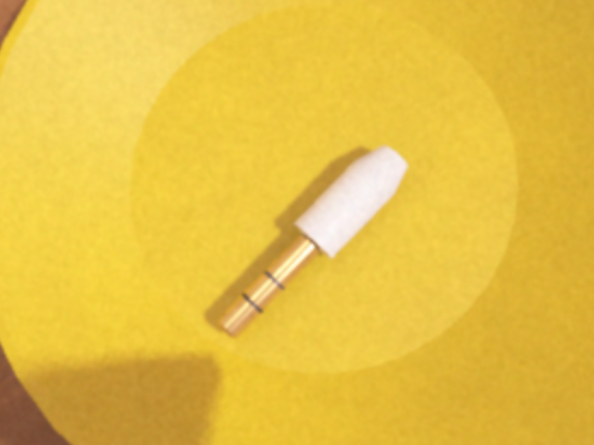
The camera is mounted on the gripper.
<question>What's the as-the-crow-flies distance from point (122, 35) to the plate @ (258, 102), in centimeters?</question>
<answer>4.0 centimeters</answer>
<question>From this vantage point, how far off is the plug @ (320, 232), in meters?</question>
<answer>0.169 meters</answer>
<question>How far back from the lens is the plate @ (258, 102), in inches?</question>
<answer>7.4 inches</answer>
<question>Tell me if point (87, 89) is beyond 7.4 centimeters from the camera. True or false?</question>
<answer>true</answer>
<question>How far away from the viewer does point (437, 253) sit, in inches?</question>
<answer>7.1 inches</answer>
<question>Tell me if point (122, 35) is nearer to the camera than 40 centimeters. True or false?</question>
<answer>true</answer>
